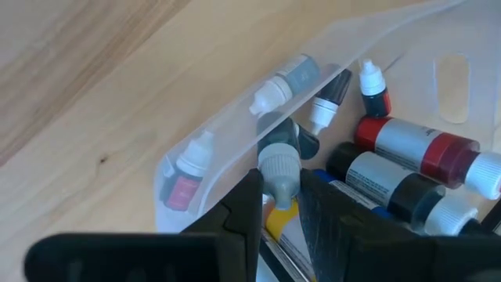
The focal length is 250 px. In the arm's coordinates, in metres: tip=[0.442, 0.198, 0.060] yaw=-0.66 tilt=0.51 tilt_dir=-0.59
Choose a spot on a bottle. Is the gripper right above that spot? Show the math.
Bottle: at (402, 190)
Going straight down, the gripper lands at: (230, 152)
Offset right in the picture ≈ 0.098 m
Offset up in the picture ≈ -0.028 m
Picture right, in the arm's axes = (cos(yaw), sin(yaw)) = (cos(-0.66), sin(-0.66)) = (0.790, -0.613)
Picture up, in the arm's axes = (-sin(yaw), cos(yaw)) = (0.613, 0.790)
Move = offset right × picture right + offset up × picture up = 0.098 × (0.790, -0.613) + (-0.028) × (0.613, 0.790) = (0.060, -0.082) m
Goal = tip + move = (0.442, 0.198) + (0.060, -0.082) = (0.502, 0.116) m
Distance to move = √(0.060² + (-0.082)²) = 0.102 m
Lined up (within 0.02 m)? 0.102 ≥ 0.02, so no
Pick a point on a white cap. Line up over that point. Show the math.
White cap: at (482, 181)
Going straight down, the gripper lands at: (230, 152)
Offset right in the picture ≈ 0.123 m
Offset up in the picture ≈ -0.016 m
Picture right, in the arm's axes = (cos(yaw), sin(yaw)) = (cos(-0.66), sin(-0.66)) = (0.790, -0.613)
Picture up, in the arm's axes = (-sin(yaw), cos(yaw)) = (0.613, 0.790)
Move = offset right × picture right + offset up × picture up = 0.123 × (0.790, -0.613) + (-0.016) × (0.613, 0.790) = (0.087, -0.088) m
Goal = tip + move = (0.442, 0.198) + (0.087, -0.088) = (0.529, 0.110) m
Distance to move = √(0.087² + (-0.088)²) = 0.124 m
Lined up to begin with (within 0.02 m)? 0.124 ≥ 0.02, so no
